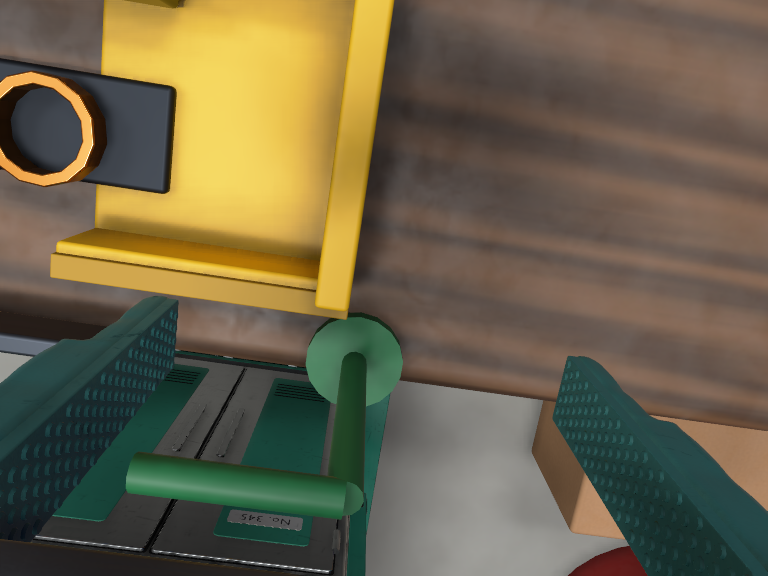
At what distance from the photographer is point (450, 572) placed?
4.929 ft

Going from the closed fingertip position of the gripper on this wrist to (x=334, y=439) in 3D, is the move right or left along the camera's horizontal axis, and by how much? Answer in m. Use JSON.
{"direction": "left", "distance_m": 0.022}

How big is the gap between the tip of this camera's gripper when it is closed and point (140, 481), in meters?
0.133

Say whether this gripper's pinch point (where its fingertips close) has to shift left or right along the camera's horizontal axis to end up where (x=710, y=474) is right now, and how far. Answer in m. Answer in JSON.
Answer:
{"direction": "right", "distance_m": 0.078}

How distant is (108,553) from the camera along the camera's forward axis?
2.84 inches

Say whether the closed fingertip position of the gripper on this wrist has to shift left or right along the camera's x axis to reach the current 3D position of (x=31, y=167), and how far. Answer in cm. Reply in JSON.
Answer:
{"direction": "left", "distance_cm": 22.1}

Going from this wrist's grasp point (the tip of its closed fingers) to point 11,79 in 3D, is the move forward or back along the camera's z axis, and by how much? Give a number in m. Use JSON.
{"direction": "forward", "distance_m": 0.164}

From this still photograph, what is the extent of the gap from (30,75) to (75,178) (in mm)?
64

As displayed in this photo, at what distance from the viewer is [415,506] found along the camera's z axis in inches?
57.29

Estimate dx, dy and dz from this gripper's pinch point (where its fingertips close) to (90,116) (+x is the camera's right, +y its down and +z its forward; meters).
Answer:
(-0.175, -0.129, 0.170)

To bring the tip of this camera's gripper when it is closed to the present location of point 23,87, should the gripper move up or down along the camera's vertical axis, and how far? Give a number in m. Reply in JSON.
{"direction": "up", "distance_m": 0.146}

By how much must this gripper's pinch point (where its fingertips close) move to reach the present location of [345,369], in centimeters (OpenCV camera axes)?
(-2.2, 3.0, 20.7)

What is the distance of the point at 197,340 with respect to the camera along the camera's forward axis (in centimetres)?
45.2

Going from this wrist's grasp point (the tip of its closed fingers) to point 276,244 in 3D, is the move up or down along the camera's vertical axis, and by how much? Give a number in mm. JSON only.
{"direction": "up", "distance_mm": 54}

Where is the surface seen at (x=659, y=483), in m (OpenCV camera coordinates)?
(0.062, 0.044, 0.140)

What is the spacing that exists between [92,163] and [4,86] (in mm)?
64

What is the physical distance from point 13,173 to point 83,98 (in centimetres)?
6.5

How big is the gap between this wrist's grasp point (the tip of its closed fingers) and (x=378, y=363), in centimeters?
24.0

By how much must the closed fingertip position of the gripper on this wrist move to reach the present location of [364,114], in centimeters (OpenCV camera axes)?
(-0.6, -11.6, 12.0)

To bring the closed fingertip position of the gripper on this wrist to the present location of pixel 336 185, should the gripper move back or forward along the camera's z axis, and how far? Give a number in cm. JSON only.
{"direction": "forward", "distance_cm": 12.9}
